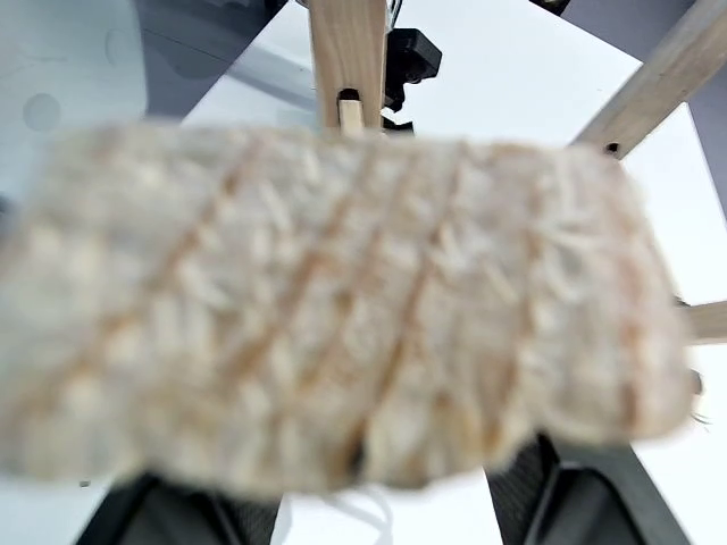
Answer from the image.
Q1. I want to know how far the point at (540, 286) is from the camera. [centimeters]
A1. Around 6.6cm.

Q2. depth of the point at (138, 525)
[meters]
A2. Around 0.049m.

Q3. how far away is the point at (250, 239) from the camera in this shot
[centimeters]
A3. Around 6.5cm.

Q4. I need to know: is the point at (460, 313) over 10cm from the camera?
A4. No.

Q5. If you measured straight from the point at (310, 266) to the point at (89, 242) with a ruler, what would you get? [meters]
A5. Around 0.040m.

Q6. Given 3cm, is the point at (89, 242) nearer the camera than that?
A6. No.

